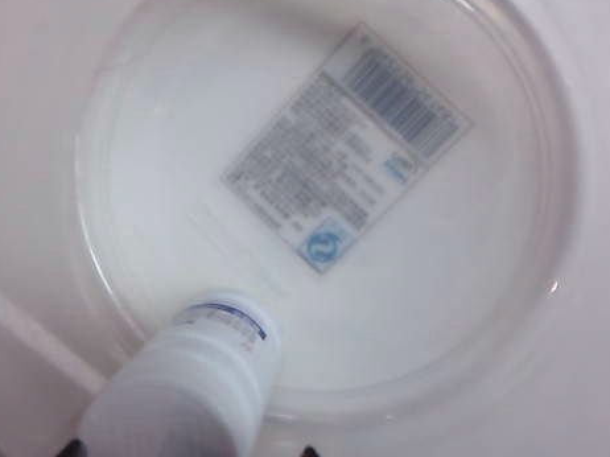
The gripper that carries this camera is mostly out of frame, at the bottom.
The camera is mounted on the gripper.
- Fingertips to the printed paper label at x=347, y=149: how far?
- ~10.0 cm
